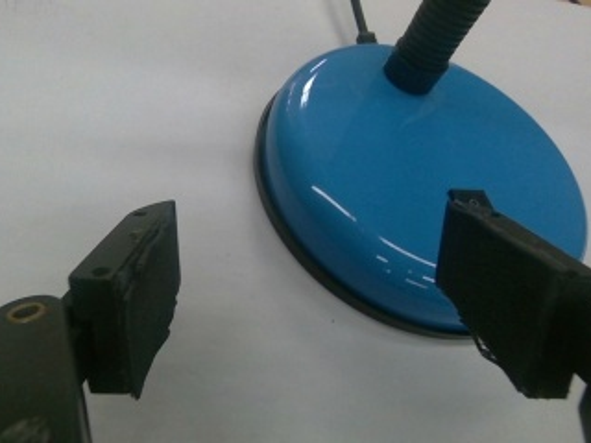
Query: What's the 3D distance point [154, 54] to point [418, 264]?
Result: approximately 150 millimetres
Query: Find the distance between point [418, 264] and the camera.
Result: approximately 132 millimetres
Query: depth of point [154, 54]
Result: approximately 184 millimetres
Query: What distance separates point [207, 159] from point [248, 296]?
Result: approximately 60 millimetres
Query: Determine whether point [490, 370] is located at a distance greater than 300 millimetres from the camera. Answer yes or no.
Result: no
Query: From the camera, how far is point [213, 107]?
Result: approximately 175 millimetres
Query: Estimate depth: point [207, 159].
Result: approximately 159 millimetres
